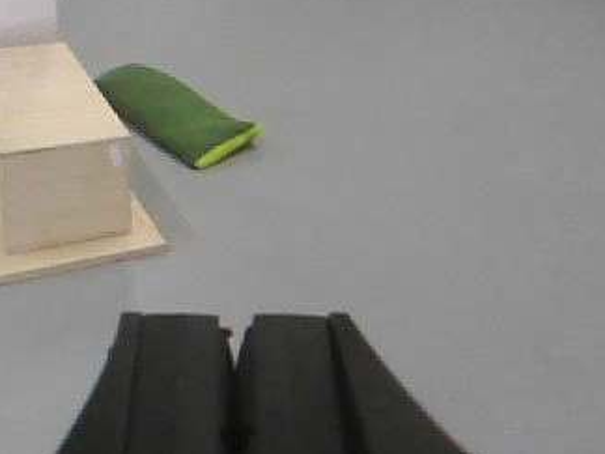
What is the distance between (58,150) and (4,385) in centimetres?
40.9

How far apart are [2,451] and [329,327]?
1232 mm

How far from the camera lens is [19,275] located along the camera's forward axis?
1.59 m

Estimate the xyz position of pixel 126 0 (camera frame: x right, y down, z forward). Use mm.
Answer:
(-570, -732, 2908)

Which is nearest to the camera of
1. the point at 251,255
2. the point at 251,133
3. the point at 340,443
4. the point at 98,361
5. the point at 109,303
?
the point at 340,443

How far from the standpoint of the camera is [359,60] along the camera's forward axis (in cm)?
257.9

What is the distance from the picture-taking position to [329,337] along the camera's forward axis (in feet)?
0.49

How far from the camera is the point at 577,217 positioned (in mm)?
1935

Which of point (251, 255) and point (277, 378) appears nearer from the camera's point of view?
point (277, 378)

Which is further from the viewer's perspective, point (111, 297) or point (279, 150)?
point (279, 150)

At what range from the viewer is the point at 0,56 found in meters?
1.86

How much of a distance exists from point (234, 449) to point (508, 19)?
9.861 feet

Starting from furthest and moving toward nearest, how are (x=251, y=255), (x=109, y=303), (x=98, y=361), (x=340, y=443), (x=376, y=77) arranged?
(x=376, y=77)
(x=251, y=255)
(x=109, y=303)
(x=98, y=361)
(x=340, y=443)

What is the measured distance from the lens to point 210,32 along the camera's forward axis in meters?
2.71

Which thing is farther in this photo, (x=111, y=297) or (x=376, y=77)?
(x=376, y=77)

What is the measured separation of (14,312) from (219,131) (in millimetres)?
673

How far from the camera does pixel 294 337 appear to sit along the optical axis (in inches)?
5.88

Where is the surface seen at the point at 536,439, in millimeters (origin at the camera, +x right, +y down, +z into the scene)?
(333, 301, 1396)

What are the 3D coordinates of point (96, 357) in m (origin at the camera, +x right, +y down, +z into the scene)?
(-0.318, 0.201, 1.435)

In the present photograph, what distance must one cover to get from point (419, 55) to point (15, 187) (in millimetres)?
1429

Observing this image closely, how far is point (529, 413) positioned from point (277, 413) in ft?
4.55

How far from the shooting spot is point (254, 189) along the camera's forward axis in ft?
6.33

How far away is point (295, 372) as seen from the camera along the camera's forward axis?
13.4 centimetres
